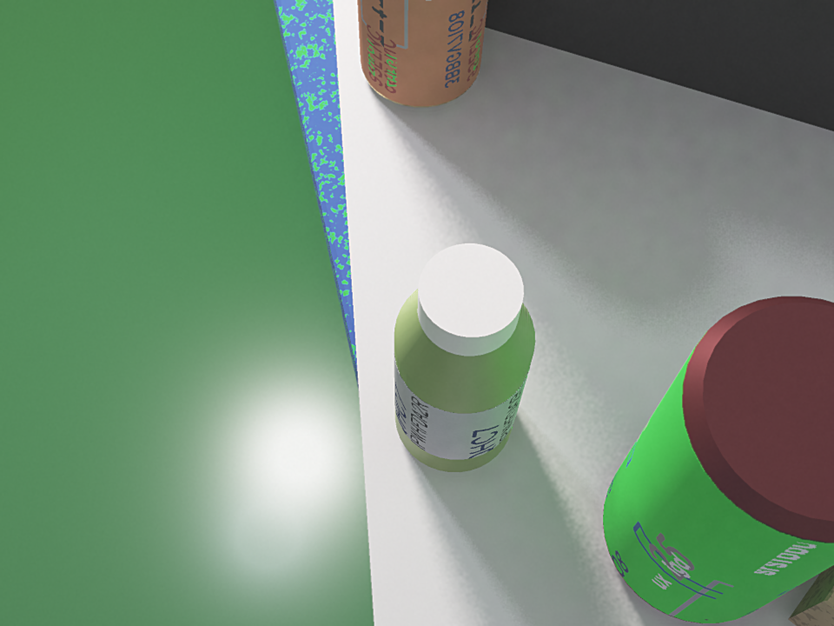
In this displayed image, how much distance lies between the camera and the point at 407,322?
0.311 metres

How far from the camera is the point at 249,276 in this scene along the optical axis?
52.17 inches

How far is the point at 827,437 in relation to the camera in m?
0.252

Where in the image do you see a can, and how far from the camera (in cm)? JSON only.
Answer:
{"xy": [733, 469], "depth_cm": 24.8}

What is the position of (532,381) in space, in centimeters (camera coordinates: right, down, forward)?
(4.4, 2.6, 38.9)

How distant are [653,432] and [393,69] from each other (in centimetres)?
20.2

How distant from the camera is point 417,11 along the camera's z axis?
388 millimetres

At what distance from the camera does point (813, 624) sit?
13.36 inches

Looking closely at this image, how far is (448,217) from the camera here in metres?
0.421

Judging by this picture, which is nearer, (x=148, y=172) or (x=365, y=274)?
(x=365, y=274)

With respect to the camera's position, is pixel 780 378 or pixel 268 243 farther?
pixel 268 243

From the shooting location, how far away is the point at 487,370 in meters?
0.303

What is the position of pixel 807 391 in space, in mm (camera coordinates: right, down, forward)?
(98, 20, 257)

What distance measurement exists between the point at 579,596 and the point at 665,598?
32 mm

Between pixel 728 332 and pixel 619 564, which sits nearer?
pixel 728 332

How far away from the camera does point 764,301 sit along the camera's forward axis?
0.891 feet

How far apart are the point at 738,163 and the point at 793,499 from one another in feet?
0.732

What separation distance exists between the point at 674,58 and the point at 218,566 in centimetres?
88.8
